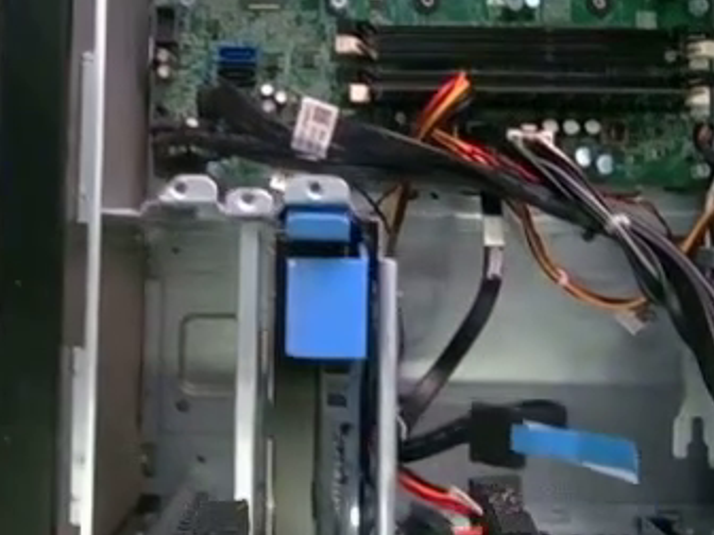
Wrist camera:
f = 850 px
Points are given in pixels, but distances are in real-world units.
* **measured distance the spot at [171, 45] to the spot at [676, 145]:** 8.7 inches
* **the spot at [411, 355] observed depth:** 15.1 inches
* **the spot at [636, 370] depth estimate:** 15.2 inches
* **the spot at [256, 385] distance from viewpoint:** 9.0 inches
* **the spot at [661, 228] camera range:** 14.6 inches
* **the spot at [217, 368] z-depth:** 14.9 inches
